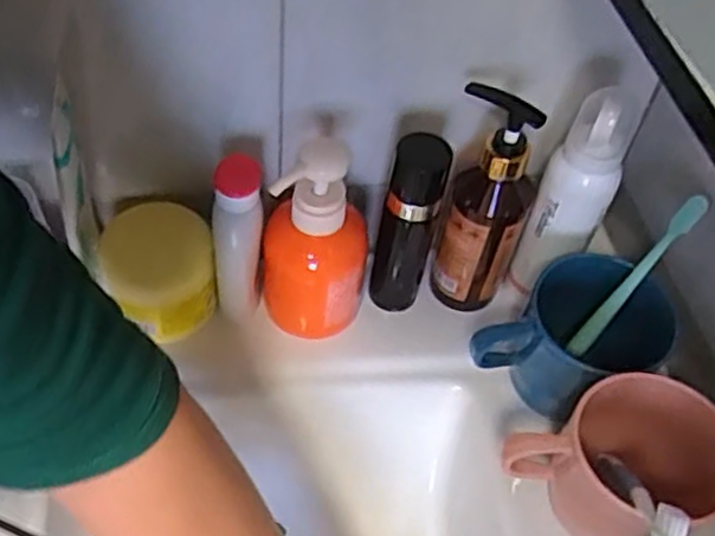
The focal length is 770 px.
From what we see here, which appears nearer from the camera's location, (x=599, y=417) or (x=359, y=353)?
(x=599, y=417)

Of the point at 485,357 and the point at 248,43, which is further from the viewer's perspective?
the point at 485,357

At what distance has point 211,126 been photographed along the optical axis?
511 millimetres

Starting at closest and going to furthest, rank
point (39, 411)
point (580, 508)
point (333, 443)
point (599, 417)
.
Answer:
1. point (39, 411)
2. point (580, 508)
3. point (599, 417)
4. point (333, 443)

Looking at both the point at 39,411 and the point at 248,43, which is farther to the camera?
the point at 248,43

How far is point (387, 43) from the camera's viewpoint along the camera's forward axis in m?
0.49

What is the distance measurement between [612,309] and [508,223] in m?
0.08

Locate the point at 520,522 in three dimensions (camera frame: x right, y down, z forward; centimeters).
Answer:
(10.4, 16.7, 53.6)

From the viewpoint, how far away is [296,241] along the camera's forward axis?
1.705 ft

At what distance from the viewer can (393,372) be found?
0.57 m

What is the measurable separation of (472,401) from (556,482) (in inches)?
3.93

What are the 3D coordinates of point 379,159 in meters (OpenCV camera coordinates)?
(0.014, -0.078, 0.553)

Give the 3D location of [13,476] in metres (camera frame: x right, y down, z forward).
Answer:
(-0.148, 0.090, 0.318)

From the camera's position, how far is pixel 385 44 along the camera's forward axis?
491mm

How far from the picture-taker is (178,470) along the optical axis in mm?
370

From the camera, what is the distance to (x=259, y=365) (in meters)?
0.56

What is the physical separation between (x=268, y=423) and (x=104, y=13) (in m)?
0.31

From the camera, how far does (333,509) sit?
0.58 meters

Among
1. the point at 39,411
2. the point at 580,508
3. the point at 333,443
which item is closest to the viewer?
the point at 39,411

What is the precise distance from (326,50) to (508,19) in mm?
115

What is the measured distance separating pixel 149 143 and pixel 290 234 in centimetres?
11.7

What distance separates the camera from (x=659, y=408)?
47.6cm

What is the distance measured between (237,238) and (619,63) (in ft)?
0.84
